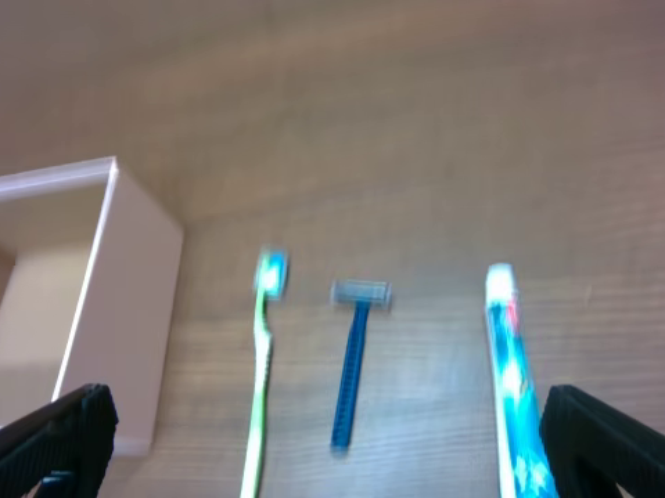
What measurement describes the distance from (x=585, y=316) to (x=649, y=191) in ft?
0.384

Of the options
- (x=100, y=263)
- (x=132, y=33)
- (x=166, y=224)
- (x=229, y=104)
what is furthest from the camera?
(x=132, y=33)

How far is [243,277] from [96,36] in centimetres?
47.7

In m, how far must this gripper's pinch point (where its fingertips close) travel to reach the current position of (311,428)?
0.231

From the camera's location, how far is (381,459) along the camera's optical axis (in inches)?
11.41

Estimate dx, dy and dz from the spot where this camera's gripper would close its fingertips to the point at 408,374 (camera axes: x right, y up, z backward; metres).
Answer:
(0.055, -0.052, -0.218)

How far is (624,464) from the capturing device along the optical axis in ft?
0.231

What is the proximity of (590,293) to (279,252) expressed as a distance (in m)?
0.237

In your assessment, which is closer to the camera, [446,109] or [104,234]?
[104,234]

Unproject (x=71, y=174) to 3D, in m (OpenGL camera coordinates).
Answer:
(-0.201, 0.057, -0.339)

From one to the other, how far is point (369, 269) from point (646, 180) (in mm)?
223

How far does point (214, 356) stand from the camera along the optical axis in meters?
0.349

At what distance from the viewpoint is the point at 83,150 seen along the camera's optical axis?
50.5cm

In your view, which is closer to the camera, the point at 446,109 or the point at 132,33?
the point at 446,109

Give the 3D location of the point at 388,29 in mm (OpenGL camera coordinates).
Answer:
(62, 244, -499)

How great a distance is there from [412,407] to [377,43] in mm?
382

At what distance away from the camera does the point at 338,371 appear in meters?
0.324

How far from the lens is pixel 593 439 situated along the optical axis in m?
0.078

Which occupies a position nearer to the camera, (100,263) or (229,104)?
(100,263)

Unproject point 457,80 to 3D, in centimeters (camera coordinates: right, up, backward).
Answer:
(12.2, 16.4, -43.9)

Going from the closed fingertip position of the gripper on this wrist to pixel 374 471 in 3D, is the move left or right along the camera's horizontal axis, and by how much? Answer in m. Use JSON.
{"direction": "right", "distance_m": 0.029}

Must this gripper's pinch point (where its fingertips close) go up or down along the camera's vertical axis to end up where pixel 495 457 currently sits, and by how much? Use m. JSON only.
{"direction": "down", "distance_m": 0.094}

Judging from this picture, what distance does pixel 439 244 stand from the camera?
0.357m

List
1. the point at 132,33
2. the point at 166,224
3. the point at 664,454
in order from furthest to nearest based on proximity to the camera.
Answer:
the point at 132,33 > the point at 166,224 > the point at 664,454

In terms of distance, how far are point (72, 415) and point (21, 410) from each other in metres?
0.360

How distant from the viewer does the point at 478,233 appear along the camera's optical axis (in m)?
0.355

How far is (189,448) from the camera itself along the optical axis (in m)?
0.317
